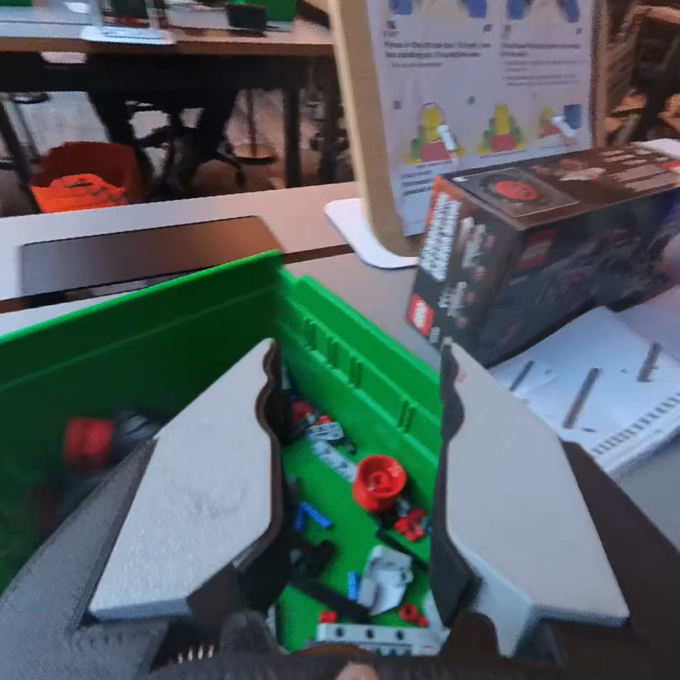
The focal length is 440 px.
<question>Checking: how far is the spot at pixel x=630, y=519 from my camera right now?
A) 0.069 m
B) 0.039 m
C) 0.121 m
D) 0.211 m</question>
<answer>A</answer>
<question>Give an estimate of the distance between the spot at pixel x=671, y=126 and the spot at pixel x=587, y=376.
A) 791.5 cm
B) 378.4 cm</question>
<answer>B</answer>
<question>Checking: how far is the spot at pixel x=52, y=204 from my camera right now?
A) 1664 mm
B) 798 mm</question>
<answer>A</answer>
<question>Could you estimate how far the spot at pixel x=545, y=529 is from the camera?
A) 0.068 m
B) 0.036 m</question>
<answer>A</answer>
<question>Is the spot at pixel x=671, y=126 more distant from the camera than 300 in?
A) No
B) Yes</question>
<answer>A</answer>
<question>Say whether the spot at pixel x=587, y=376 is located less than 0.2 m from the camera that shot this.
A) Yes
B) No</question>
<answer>B</answer>
